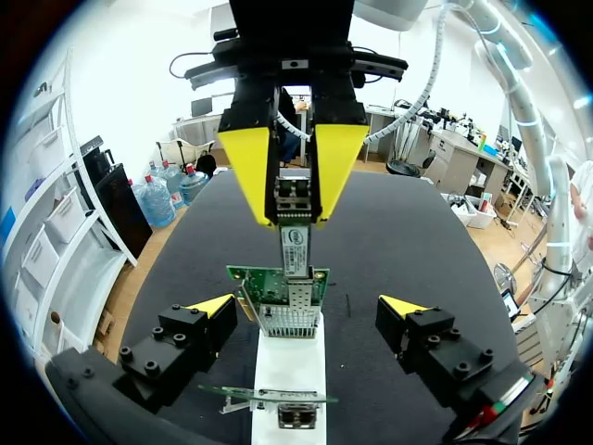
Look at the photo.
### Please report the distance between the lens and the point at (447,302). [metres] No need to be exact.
0.24 metres

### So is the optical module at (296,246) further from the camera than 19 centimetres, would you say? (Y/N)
N

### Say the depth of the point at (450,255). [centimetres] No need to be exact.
31 centimetres

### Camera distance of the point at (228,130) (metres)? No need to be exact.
0.09 metres

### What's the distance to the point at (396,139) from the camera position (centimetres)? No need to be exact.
218 centimetres

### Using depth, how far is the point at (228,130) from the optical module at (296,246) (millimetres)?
76 millimetres

